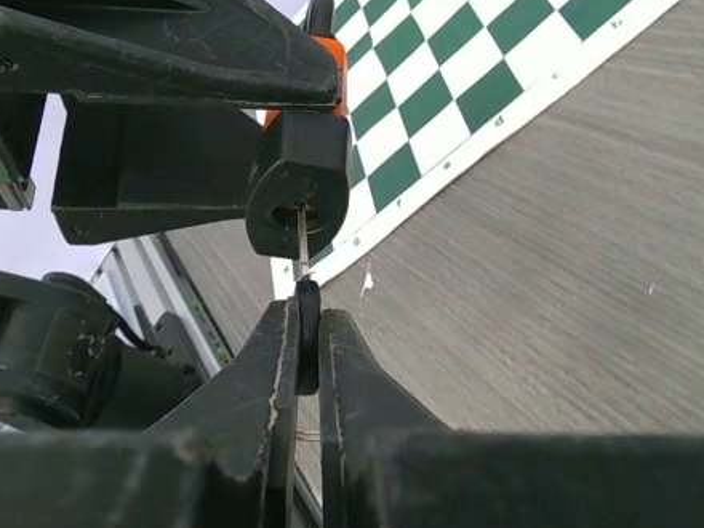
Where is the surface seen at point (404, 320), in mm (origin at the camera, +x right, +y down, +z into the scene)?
(27, 29, 364)

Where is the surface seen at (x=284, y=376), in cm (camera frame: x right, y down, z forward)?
(-1.0, 1.6, 10.2)

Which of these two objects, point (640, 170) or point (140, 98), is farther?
point (640, 170)

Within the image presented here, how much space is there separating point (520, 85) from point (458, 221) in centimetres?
8.3

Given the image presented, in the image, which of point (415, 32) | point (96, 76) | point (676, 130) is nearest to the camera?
point (96, 76)

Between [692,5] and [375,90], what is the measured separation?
0.217m

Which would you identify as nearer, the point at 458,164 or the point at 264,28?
the point at 264,28

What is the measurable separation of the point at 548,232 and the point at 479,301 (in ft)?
0.148

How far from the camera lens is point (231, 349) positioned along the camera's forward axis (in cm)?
47.7

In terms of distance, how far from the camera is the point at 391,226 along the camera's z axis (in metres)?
0.404

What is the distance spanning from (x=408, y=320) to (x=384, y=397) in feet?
0.881

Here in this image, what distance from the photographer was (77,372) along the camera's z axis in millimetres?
393

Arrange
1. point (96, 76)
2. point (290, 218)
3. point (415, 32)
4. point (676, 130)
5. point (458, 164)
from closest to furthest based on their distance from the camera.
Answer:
1. point (96, 76)
2. point (290, 218)
3. point (676, 130)
4. point (458, 164)
5. point (415, 32)

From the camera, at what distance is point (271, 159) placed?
153 mm

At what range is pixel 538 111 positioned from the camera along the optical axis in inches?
14.09

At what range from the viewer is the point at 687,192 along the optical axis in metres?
0.279

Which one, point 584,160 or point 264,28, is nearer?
point 264,28

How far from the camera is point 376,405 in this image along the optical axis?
91 mm

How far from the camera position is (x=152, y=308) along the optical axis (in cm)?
59.4

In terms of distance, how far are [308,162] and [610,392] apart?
174 millimetres

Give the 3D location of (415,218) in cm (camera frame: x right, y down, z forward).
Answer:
(3.6, -2.6, 39.5)

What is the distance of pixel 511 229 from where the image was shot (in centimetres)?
33.8

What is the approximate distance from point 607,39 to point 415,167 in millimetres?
124
